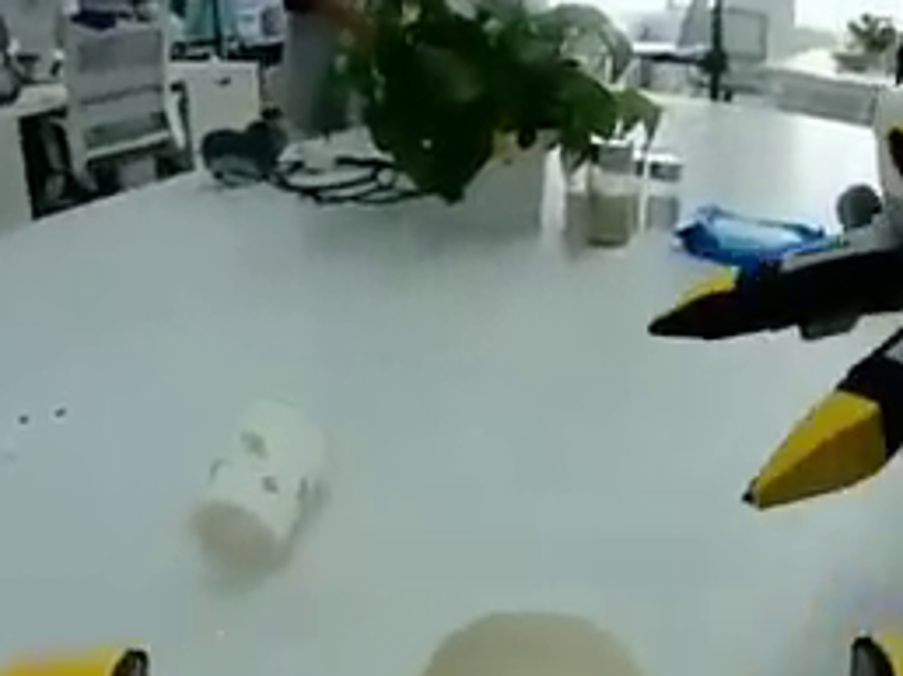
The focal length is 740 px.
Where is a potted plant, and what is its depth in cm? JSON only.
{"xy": [467, 96], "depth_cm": 76.4}
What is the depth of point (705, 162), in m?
1.271
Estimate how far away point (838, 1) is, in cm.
486.4
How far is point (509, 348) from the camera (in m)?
0.641
